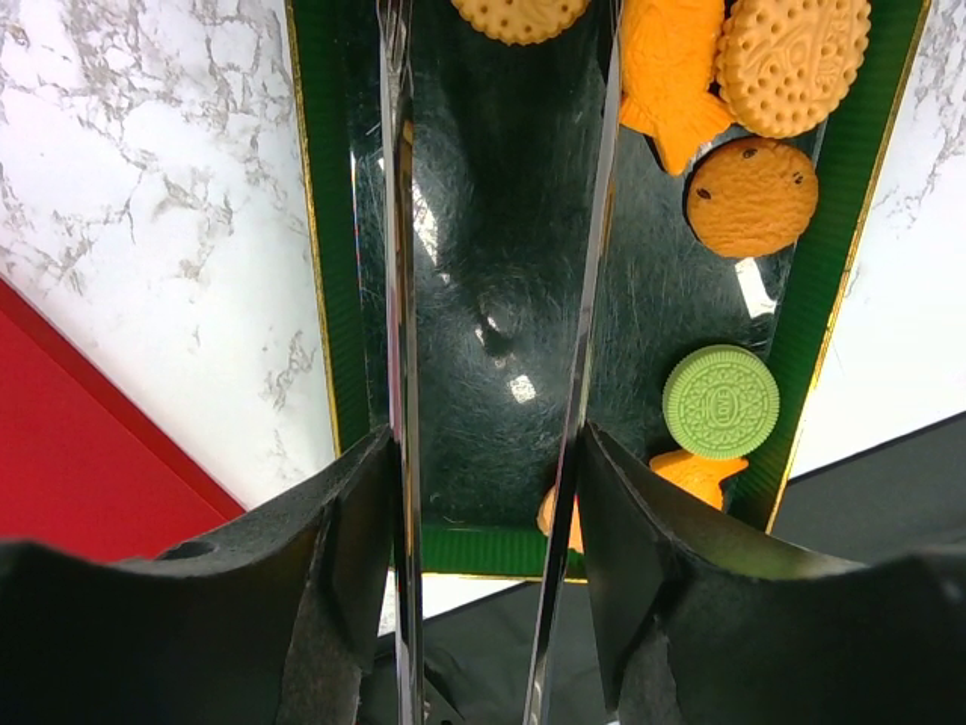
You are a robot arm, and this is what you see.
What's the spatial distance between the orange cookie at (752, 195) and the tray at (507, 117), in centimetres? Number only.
8.7
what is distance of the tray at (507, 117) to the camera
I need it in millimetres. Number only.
198
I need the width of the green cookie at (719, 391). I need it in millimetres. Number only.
44
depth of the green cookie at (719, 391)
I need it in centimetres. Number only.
22.7
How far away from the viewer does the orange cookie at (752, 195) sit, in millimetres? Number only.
199
